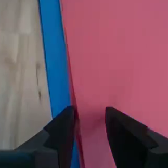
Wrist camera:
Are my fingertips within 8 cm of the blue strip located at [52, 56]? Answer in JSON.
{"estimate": true}
